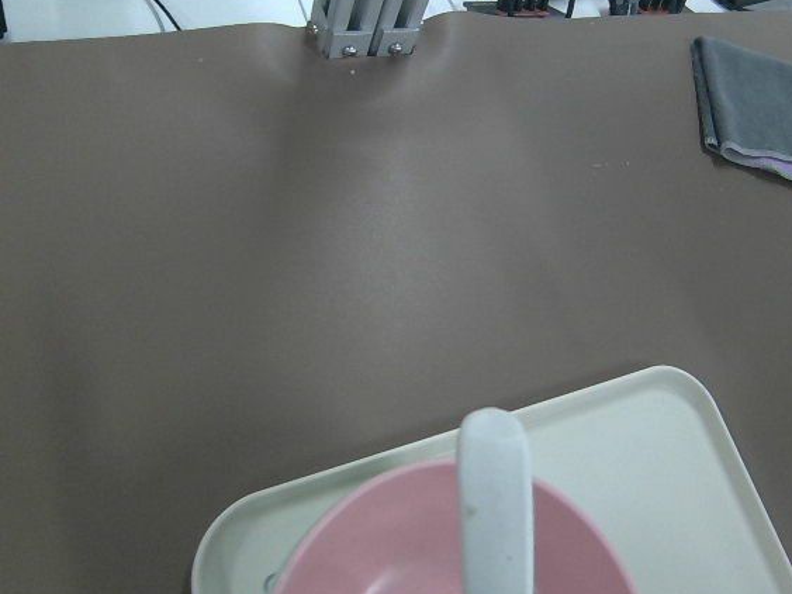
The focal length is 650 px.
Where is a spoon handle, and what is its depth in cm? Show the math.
Position in the image: (494, 520)
Endpoints: (460, 522), (533, 518)
Apparent size = √((533 - 460)² + (522 - 518)²) = 73 px
True size ≈ 1.6 cm
Distance from the camera = focal length × true size / apparent size = 650 × 1.6 / 73 = 14.2 cm
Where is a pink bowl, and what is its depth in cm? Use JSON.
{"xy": [381, 570], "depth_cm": 26.5}
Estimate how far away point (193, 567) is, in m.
0.282
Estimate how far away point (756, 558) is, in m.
0.384
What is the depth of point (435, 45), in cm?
46.7
